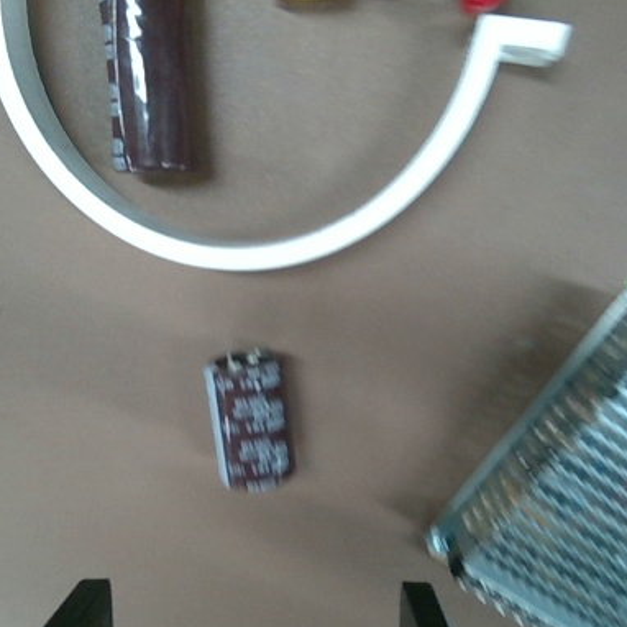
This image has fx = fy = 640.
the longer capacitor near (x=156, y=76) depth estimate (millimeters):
197
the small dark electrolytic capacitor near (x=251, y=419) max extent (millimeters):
54
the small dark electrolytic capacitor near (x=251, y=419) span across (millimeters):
28
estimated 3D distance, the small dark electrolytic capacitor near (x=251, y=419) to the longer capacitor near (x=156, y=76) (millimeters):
118
